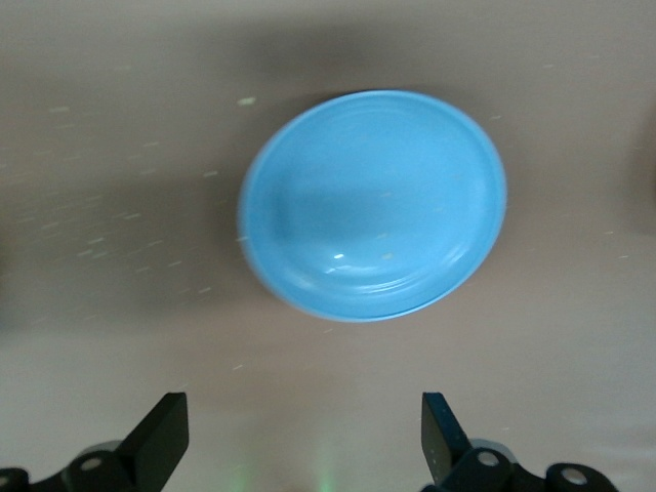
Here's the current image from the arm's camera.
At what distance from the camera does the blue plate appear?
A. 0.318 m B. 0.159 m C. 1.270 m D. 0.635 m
A. 0.318 m
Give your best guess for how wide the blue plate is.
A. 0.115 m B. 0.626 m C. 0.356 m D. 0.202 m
D. 0.202 m
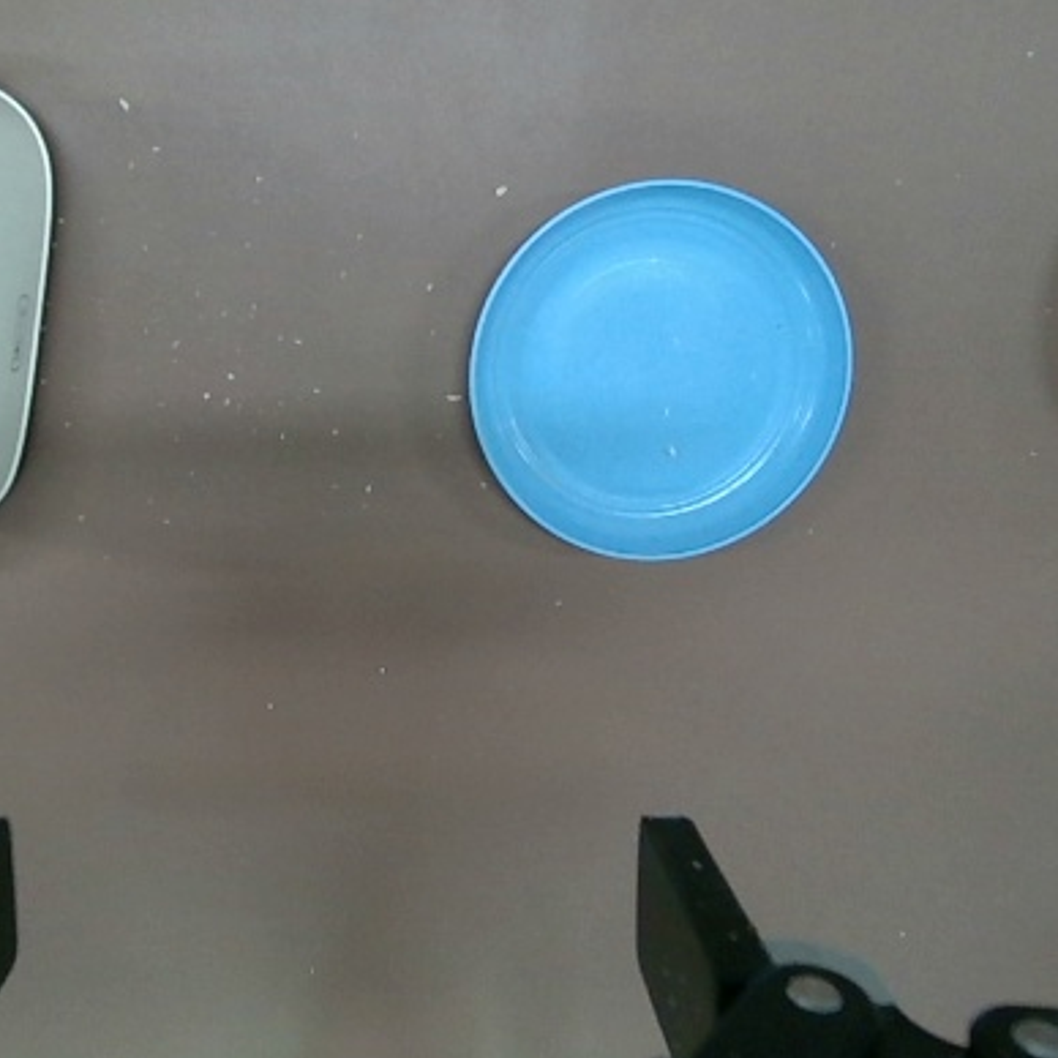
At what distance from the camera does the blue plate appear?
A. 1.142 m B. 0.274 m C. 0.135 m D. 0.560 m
D. 0.560 m
